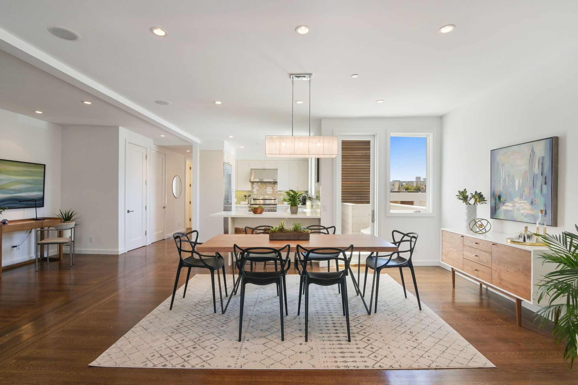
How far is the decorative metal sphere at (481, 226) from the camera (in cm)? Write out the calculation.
Endpoints: (468, 225), (491, 225)
Real size ≈ 30.3 cm
Size in pixels = 491 - 468 = 23 px
Focal length ≈ 290 px
Depth = focal length · real size / size in pixels = 290 · 30.3 / 23 = 382.0 cm
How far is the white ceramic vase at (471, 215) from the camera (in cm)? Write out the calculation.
Endpoints: (469, 204), (469, 230)
Real size ≈ 35.9 cm
Size in pixels = 230 - 204 = 26 px
Depth = focal length · real size / size in pixels = 290 · 35.9 / 26 = 400.4 cm
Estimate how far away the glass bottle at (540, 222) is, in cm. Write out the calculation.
Endpoints: (542, 209), (541, 234)
Real size ≈ 26.9 cm
Size in pixels = √((542 - 541)² + (234 - 209)²) = 25 px
Depth = focal length · real size / size in pixels = 290 · 26.9 / 25 = 312.0 cm
